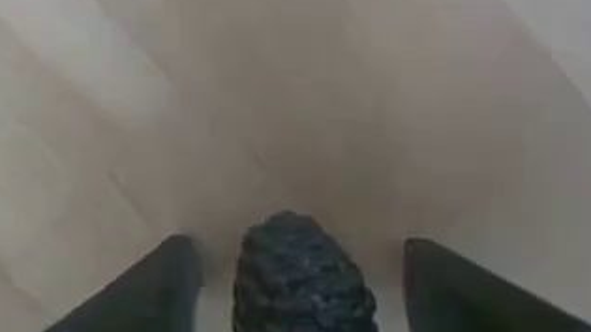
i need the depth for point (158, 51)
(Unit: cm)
7.8 centimetres.
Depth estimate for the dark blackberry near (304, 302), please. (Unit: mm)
77 millimetres.
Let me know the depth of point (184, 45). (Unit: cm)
7.8 centimetres.
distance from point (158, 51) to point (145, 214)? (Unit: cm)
2.2 centimetres.
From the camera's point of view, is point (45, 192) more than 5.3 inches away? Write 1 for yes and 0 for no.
0
